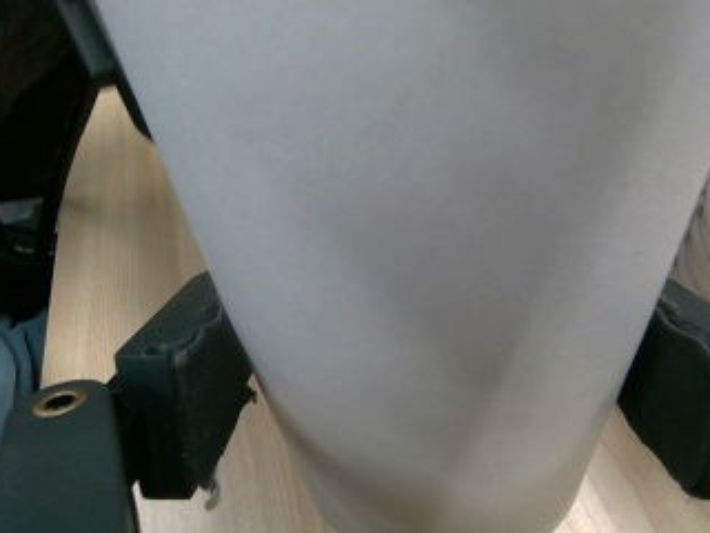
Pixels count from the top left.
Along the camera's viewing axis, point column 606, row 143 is 4 cm out.
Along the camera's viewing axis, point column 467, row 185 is 4 cm out.
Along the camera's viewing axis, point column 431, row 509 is 8 cm out.
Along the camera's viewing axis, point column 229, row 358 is 8 cm out.
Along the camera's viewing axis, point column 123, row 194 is 36 cm out.
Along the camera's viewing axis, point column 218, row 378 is 8 cm out.
